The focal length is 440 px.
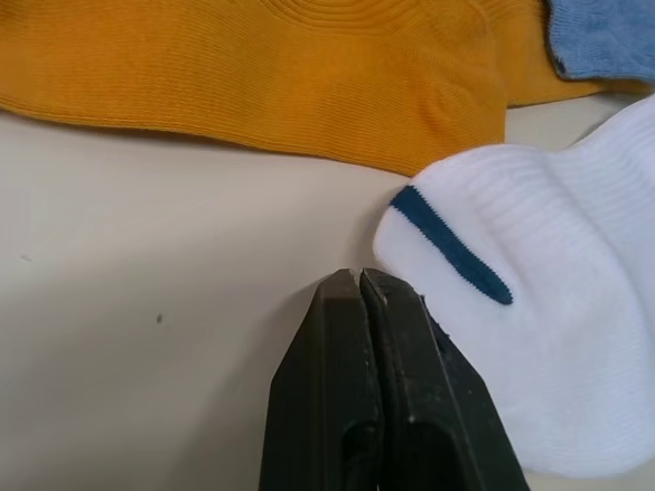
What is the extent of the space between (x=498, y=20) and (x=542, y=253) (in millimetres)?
114

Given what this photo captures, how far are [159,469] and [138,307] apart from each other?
30mm

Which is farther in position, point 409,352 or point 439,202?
point 439,202

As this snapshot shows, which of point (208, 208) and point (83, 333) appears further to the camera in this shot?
point (208, 208)

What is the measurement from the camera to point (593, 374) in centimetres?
11.2

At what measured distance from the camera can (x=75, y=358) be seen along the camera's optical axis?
0.257 ft

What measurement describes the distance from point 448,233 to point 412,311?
4.3 centimetres

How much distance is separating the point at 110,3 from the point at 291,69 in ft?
0.152

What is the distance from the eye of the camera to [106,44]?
3.67 inches

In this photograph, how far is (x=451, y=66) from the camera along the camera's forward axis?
0.146 metres

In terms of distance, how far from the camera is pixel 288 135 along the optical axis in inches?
4.49

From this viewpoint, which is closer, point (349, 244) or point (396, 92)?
point (349, 244)

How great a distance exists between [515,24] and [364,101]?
0.345 ft

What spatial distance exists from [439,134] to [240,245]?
2.79 inches

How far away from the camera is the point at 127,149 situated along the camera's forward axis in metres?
0.100

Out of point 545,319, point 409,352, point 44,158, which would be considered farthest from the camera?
point 545,319

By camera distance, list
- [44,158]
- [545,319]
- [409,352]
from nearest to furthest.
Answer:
[409,352], [44,158], [545,319]

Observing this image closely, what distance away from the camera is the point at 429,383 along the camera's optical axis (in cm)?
6.2

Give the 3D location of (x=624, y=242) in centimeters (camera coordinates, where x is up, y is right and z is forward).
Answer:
(0.1, 10.0, 15.0)

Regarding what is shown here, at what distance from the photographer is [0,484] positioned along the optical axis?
0.218ft

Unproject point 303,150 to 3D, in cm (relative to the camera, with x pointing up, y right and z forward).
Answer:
(2.5, -0.6, 11.6)

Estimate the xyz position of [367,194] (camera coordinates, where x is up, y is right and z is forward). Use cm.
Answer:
(1.4, 1.1, 12.1)

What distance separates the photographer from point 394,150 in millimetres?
128
